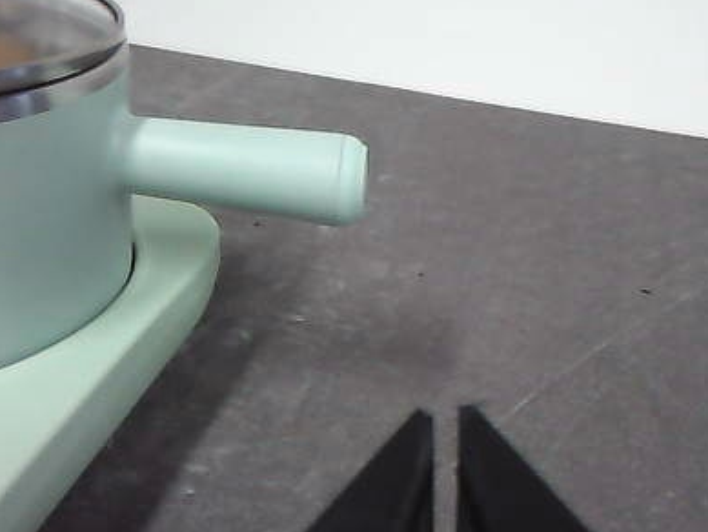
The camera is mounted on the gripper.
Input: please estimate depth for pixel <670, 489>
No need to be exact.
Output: 32 cm
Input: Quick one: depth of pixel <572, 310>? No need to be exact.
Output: 43 cm
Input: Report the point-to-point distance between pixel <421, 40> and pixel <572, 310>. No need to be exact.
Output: 35 cm
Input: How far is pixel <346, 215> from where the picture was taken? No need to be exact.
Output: 28 cm
